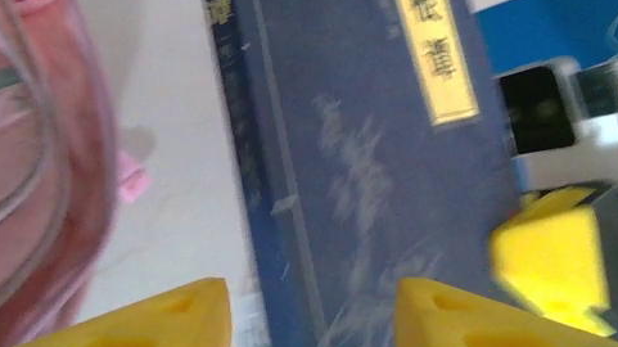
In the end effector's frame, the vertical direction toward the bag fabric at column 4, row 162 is down.
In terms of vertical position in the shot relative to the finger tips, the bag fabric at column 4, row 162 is further up.
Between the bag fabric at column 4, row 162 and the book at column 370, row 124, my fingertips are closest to the book.
